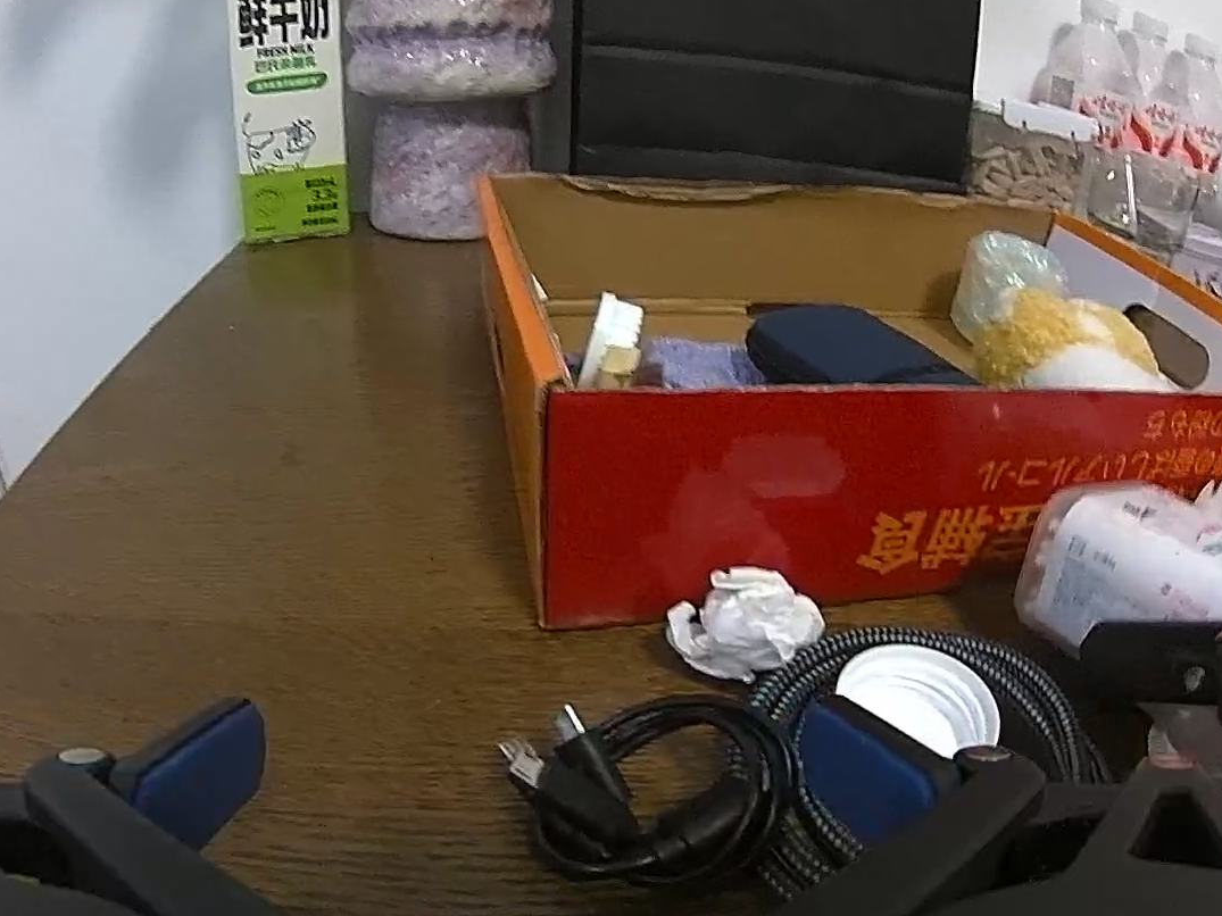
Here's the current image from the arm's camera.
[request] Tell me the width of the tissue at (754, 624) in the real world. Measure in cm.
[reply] 3.0
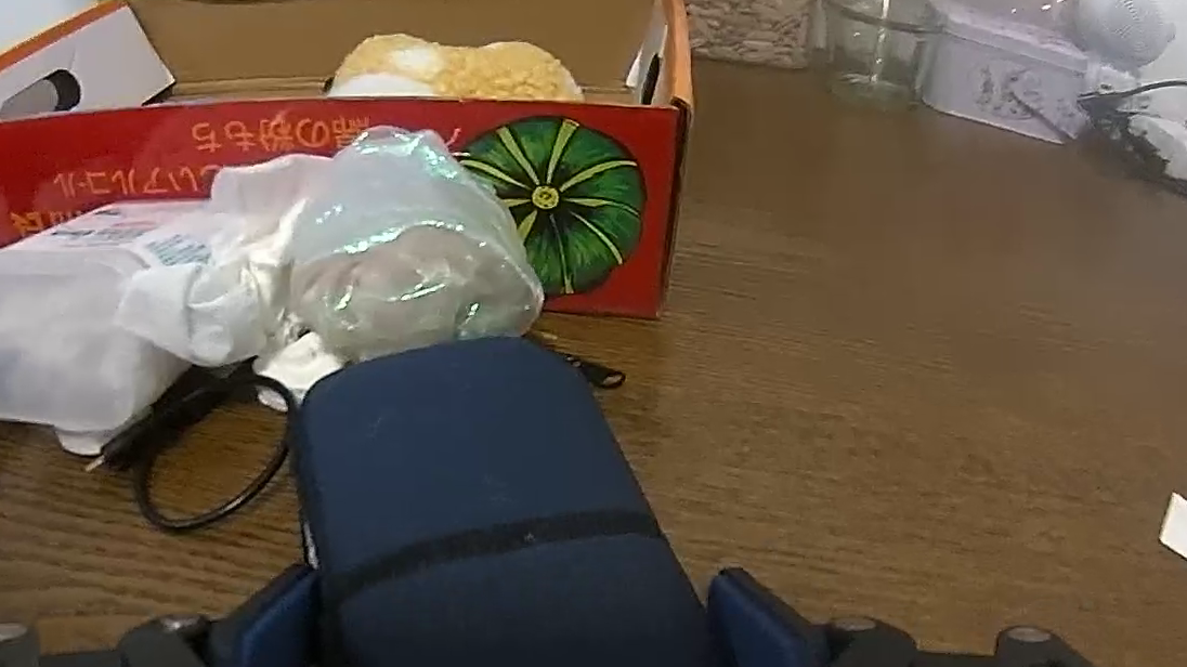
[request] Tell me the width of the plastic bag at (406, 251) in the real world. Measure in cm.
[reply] 5.7
